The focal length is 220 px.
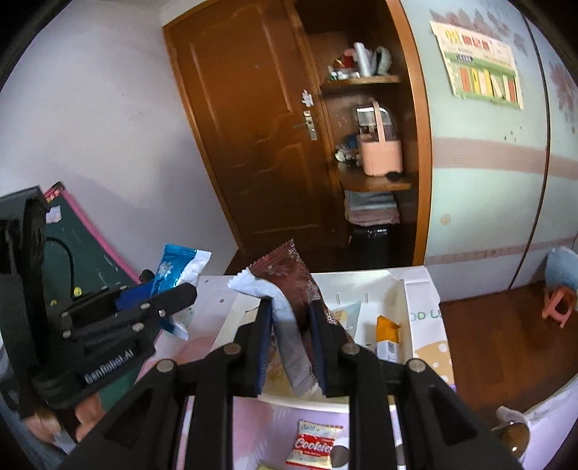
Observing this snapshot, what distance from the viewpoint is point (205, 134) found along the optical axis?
1.322m

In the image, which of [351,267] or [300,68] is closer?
[300,68]

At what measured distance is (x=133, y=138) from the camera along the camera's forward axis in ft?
2.734

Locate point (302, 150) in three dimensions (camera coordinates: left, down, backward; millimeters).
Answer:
(-83, -621, -1302)

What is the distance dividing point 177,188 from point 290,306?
4.430ft

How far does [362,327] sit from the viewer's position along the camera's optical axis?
0.392 m

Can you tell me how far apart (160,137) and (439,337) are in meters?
1.507

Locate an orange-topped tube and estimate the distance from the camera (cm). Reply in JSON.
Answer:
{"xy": [387, 334], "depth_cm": 30.7}

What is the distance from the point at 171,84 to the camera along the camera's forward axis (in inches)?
40.05

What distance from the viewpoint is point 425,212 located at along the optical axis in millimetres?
729

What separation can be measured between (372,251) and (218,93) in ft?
4.545

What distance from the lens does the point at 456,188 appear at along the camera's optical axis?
65.1 centimetres

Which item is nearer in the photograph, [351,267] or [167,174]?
[167,174]

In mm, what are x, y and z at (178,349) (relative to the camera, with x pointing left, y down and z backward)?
(264, 238, -441)

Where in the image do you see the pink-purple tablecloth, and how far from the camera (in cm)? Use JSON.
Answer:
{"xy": [271, 430], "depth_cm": 26.6}

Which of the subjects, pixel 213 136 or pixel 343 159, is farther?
pixel 213 136

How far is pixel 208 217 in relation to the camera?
4.936ft

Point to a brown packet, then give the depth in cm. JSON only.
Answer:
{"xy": [289, 278], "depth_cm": 12.6}

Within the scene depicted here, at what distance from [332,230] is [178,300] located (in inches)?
60.39

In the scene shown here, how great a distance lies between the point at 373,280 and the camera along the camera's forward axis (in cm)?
39.4
